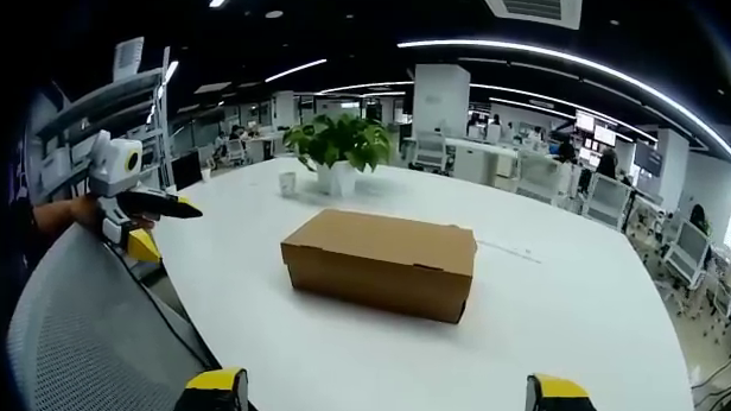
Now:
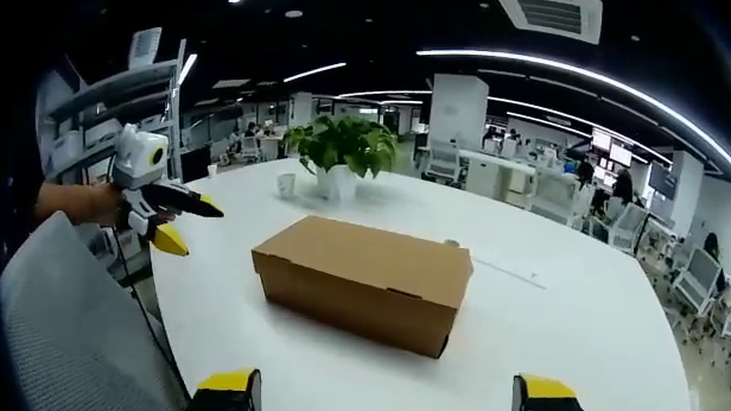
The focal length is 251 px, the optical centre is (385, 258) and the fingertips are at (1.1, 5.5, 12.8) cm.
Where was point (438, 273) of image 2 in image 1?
[450, 250]
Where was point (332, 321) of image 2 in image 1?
[357, 299]
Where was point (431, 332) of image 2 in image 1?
[449, 300]
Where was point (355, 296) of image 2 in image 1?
[382, 274]
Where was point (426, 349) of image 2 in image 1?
[446, 316]
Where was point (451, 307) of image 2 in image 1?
[468, 275]
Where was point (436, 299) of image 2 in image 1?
[456, 270]
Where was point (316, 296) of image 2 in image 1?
[345, 278]
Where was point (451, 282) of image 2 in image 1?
[463, 256]
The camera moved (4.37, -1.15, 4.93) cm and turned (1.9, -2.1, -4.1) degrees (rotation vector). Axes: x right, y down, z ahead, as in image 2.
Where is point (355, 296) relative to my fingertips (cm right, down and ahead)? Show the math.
In image 1: (382, 274)
Lens distortion: small
Without the rotation = (382, 274) rotated by (-1.9, 2.1, 4.1) degrees = (390, 282)
Shift in x = 390 - 355 = 35 px
Pixels from centre = 390 - 385 = 5 px
Depth = (focal length * move right - pixels from centre * move ahead) / shift = (251 * 4.37 - 5 * 4.93) / 35 = (1096.87 - 24.65) / 35 = 1072.22 / 35 = 30.6 cm
Right of the camera ~ -3.8 cm
Down from the camera ~ 4.8 cm
From the fingertips = (right, down, depth) - fingertips = (-3.8, 4.8, 30.6) - (1.1, 5.5, 12.8) = (-4.9, -0.7, 17.8) cm
Would closing now pinch that exact spot? no
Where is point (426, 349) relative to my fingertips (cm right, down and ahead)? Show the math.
In image 1: (446, 316)
Lens distortion: small
Without the rotation = (446, 316) rotated by (-1.9, 2.1, 4.1) degrees = (452, 330)
Shift in x = 452 - 426 = 26 px
Pixels from centre = 452 - 385 = 67 px
Depth = (focal length * move right - pixels from centre * move ahead) / shift = (251 * 4.37 - 67 * 4.93) / 26 = (1096.87 - 330.31) / 26 = 766.56 / 26 = 29.5 cm
Right of the camera ~ 5.1 cm
Down from the camera ~ 11.4 cm
From the fingertips = (right, down, depth) - fingertips = (5.1, 11.4, 29.5) - (1.1, 5.5, 12.8) = (4.0, 5.9, 16.7) cm
Would closing now pinch that exact spot? no
